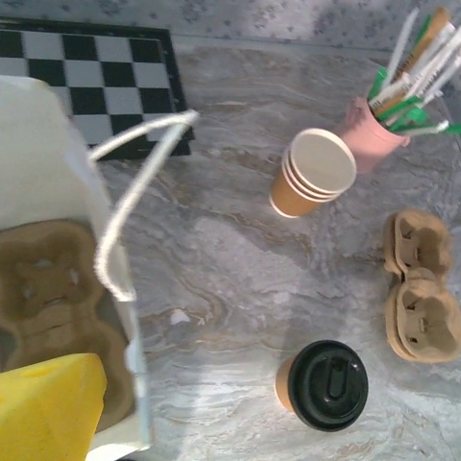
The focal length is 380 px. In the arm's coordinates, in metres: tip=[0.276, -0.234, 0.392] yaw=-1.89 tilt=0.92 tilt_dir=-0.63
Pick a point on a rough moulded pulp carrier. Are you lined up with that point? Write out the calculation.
Rough moulded pulp carrier: pixel (45, 289)
Spot straight below the gripper: (161, 388)
Gap right in the picture ≈ -0.135 m
Gap up in the picture ≈ 0.096 m
Picture right, in the arm's axes = (cos(yaw), sin(yaw)) = (cos(-1.89), sin(-1.89)) = (-0.314, -0.949)
Picture up, in the arm's axes = (-sin(yaw), cos(yaw)) = (0.949, -0.314)
Move = gap right × picture right + gap up × picture up = -0.135 × (-0.314, -0.949) + 0.096 × (0.949, -0.314) = (0.133, 0.098) m
New position = tip + move = (0.276, -0.234) + (0.133, 0.098) = (0.409, -0.136) m
Length of the move = √(0.133² + 0.098²) = 0.165 m
Lined up (within 0.02 m)? 0.165 ≥ 0.02, so no
